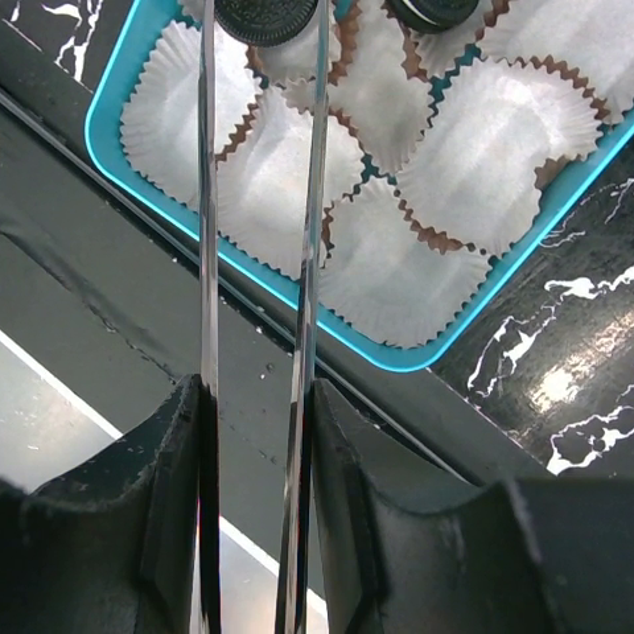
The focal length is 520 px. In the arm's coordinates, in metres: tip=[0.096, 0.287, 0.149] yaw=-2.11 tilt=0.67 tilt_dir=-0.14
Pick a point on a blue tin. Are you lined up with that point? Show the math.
Blue tin: at (419, 358)
Where the gripper would land if lowered straight down: (326, 310)
Error right in the image ≈ 0.043 m
Error up in the image ≈ -0.016 m
Image right, in the arm's axes = (cos(yaw), sin(yaw)) = (cos(-2.11), sin(-2.11)) = (-0.513, -0.858)
Image up, in the arm's axes = (-sin(yaw), cos(yaw)) = (0.858, -0.513)
Move = error right · image right + error up · image up = 0.043 · (-0.513, -0.858) + (-0.016) · (0.858, -0.513) = (-0.036, -0.029) m
Goal = tip + move = (0.096, 0.287) + (-0.036, -0.029) = (0.060, 0.258) m
Length of the move = √((-0.036)² + (-0.029)²) = 0.046 m
Lined up (within 0.02 m)? 0.046 ≥ 0.02, so no
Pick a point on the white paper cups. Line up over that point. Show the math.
White paper cups: at (498, 119)
Where the gripper would land if lowered straight down: (326, 310)
Error right in the image ≈ 0.069 m
Error up in the image ≈ 0.082 m
Image right, in the arm's axes = (cos(yaw), sin(yaw)) = (cos(-2.11), sin(-2.11)) = (-0.513, -0.858)
Image up, in the arm's axes = (-sin(yaw), cos(yaw)) = (0.858, -0.513)
Move = error right · image right + error up · image up = 0.069 · (-0.513, -0.858) + 0.082 · (0.858, -0.513) = (0.035, -0.101) m
Goal = tip + move = (0.096, 0.287) + (0.035, -0.101) = (0.131, 0.186) m
Length of the move = √(0.035² + (-0.101)²) = 0.107 m
Already lined up (within 0.02 m)? 0.107 ≥ 0.02, so no
